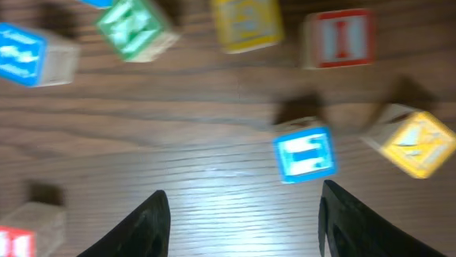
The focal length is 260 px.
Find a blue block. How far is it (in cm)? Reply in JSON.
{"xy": [304, 147], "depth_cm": 15.0}
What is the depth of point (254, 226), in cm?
19.4
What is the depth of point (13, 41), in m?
0.148
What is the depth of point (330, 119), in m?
0.177
